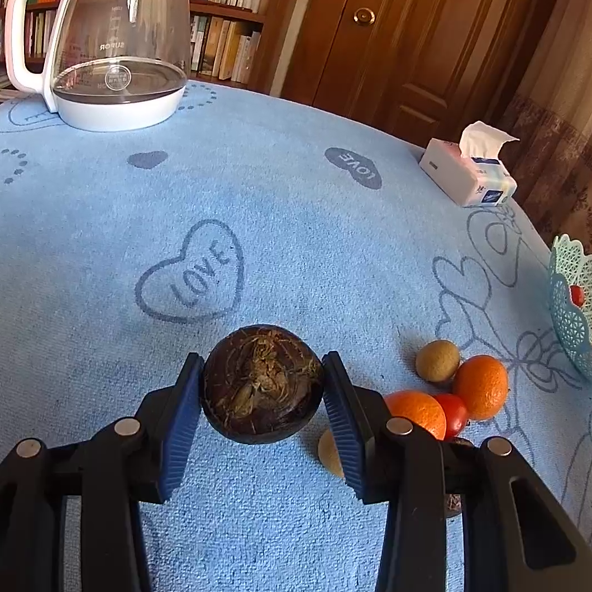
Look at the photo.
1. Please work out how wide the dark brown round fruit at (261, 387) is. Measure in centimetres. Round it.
about 4 centimetres
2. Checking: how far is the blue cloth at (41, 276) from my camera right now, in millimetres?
about 163 millimetres
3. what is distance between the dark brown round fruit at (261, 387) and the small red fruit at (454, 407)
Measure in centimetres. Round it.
about 12 centimetres
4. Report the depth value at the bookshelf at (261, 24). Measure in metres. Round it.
about 0.87 metres
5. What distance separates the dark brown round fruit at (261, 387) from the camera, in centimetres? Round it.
about 10 centimetres
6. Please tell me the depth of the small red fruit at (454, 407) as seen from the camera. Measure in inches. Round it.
about 6 inches
